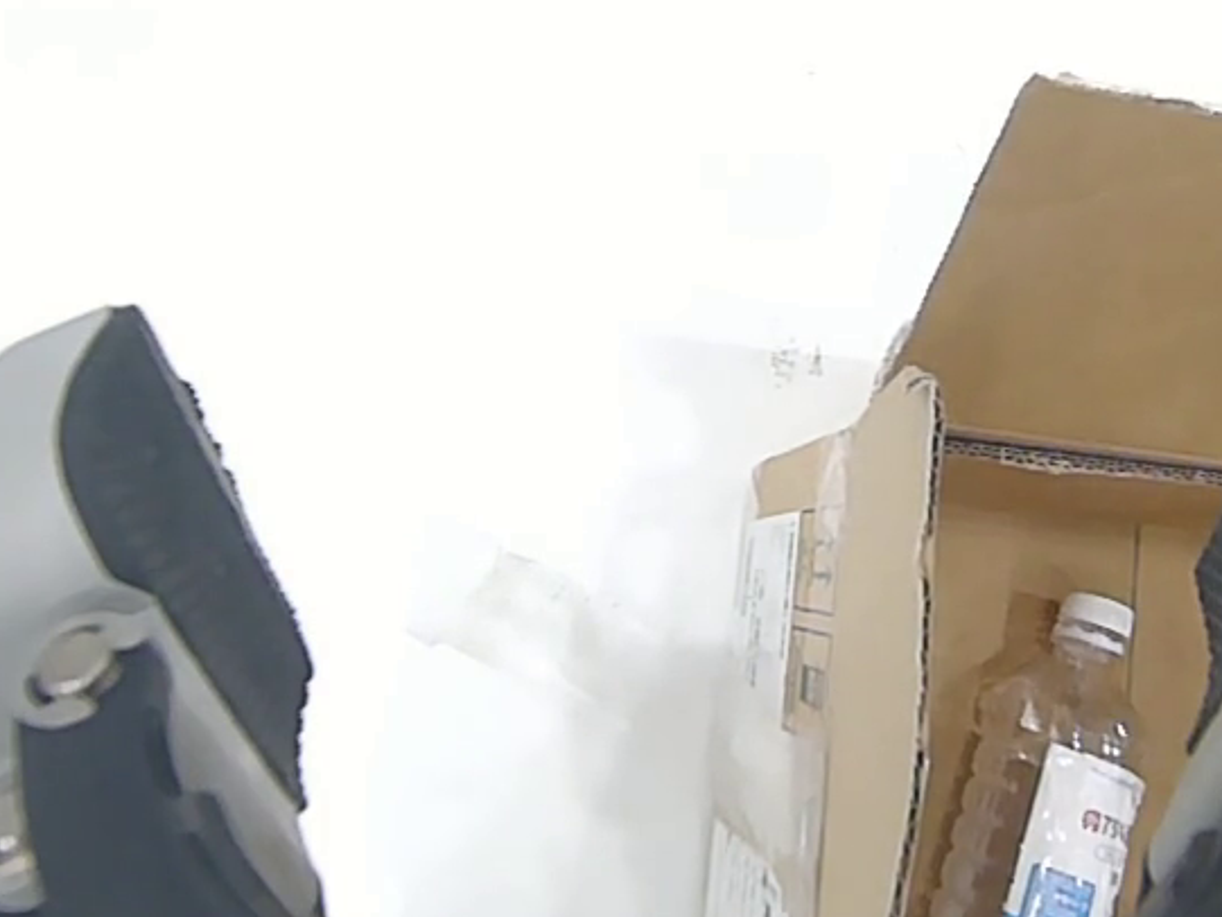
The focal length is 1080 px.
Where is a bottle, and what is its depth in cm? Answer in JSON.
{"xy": [1028, 877], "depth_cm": 39.9}
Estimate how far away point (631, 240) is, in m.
0.48
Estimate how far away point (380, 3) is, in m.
0.48
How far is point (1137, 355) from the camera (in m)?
0.30
